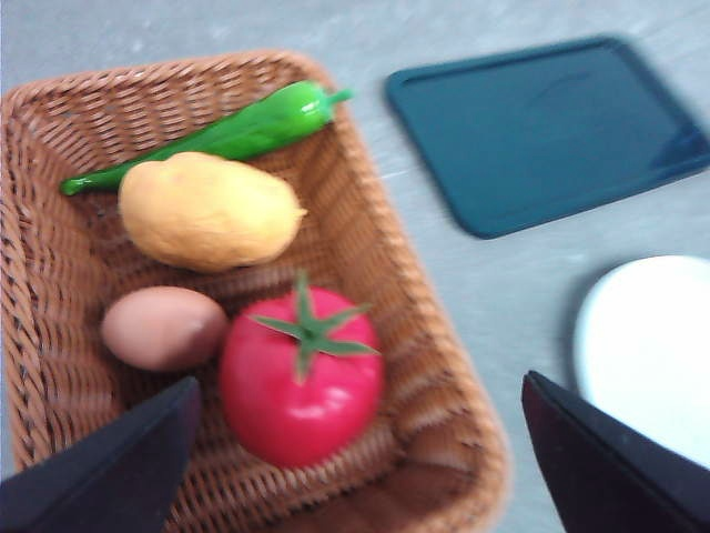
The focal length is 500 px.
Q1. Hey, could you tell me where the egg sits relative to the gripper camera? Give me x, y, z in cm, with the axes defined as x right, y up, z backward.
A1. (-9.9, -3.0, -24.9)

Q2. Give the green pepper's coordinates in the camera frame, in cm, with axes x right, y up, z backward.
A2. (-4.0, 9.0, -29.3)

